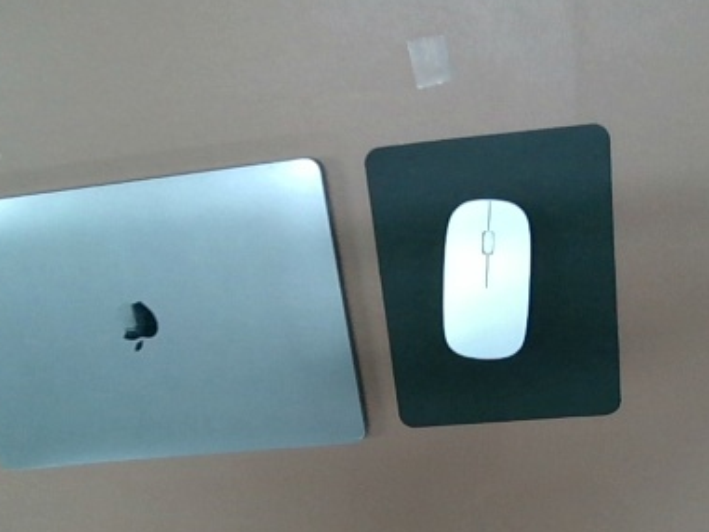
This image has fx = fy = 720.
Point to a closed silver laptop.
x=142, y=315

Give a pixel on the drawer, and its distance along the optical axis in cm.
Drawer not found.

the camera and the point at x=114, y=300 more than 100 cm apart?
No.

